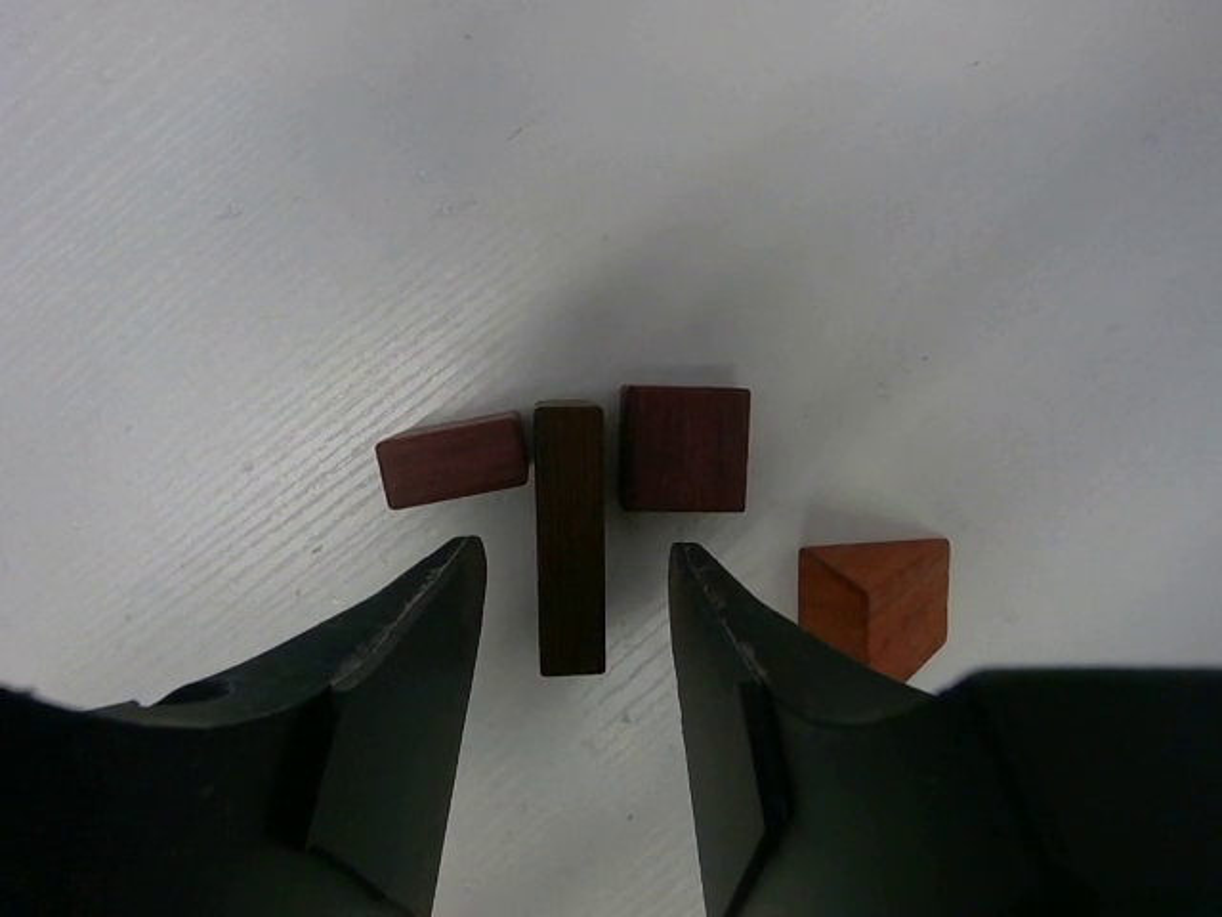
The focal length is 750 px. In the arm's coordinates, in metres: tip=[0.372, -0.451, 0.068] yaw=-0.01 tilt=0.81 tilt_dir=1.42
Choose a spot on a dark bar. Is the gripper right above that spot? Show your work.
Dark bar: at (568, 537)
Where the gripper would land: (572, 547)
Error right in the image ≈ -0.001 m
Error up in the image ≈ 0.002 m
Image right, in the arm's axes = (cos(yaw), sin(yaw)) = (cos(-0.01), sin(-0.01)) = (1.000, -0.010)
Image up, in the arm's axes = (-sin(yaw), cos(yaw)) = (0.010, 1.000)
Move = error right × image right + error up × image up = -0.001 × (1.000, -0.010) + 0.002 × (0.010, 1.000) = (-0.001, 0.002) m
Goal = tip + move = (0.372, -0.451) + (-0.001, 0.002) = (0.371, -0.449) m
Distance to move = √((-0.001)² + 0.002²) = 0.002 m
Lined up (within 0.02 m)? 0.002 < 0.02, so yes
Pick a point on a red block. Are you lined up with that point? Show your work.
Red block: at (449, 463)
Where the gripper would land: (572, 547)
Error right in the image ≈ -0.025 m
Error up in the image ≈ 0.018 m
Image right, in the arm's axes = (cos(yaw), sin(yaw)) = (cos(-0.01), sin(-0.01)) = (1.000, -0.010)
Image up, in the arm's axes = (-sin(yaw), cos(yaw)) = (0.010, 1.000)
Move = error right × image right + error up × image up = -0.025 × (1.000, -0.010) + 0.018 × (0.010, 1.000) = (-0.025, 0.018) m
Goal = tip + move = (0.372, -0.451) + (-0.025, 0.018) = (0.347, -0.433) m
Distance to move = √((-0.025)² + 0.018²) = 0.031 m
Lined up (within 0.02 m)? 0.031 ≥ 0.02, so no
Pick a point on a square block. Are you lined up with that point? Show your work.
Square block: at (684, 446)
Where the gripper would land: (572, 547)
Error right in the image ≈ 0.028 m
Error up in the image ≈ 0.020 m
Image right, in the arm's axes = (cos(yaw), sin(yaw)) = (cos(-0.01), sin(-0.01)) = (1.000, -0.010)
Image up, in the arm's axes = (-sin(yaw), cos(yaw)) = (0.010, 1.000)
Move = error right × image right + error up × image up = 0.028 × (1.000, -0.010) + 0.020 × (0.010, 1.000) = (0.028, 0.020) m
Goal = tip + move = (0.372, -0.451) + (0.028, 0.020) = (0.400, -0.431) m
Distance to move = √(0.028² + 0.020²) = 0.034 m
Lined up (within 0.02 m)? 0.034 ≥ 0.02, so no
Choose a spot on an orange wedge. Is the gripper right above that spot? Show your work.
Orange wedge: at (877, 600)
Where the gripper would land: (572, 547)
Error right in the image ≈ 0.064 m
Error up in the image ≈ -0.011 m
Image right, in the arm's axes = (cos(yaw), sin(yaw)) = (cos(-0.01), sin(-0.01)) = (1.000, -0.010)
Image up, in the arm's axes = (-sin(yaw), cos(yaw)) = (0.010, 1.000)
Move = error right × image right + error up × image up = 0.064 × (1.000, -0.010) + (-0.011) × (0.010, 1.000) = (0.064, -0.012) m
Goal = tip + move = (0.372, -0.451) + (0.064, -0.012) = (0.436, -0.463) m
Distance to move = √(0.064² + (-0.012)²) = 0.065 m
Lined up (within 0.02 m)? 0.065 ≥ 0.02, so no
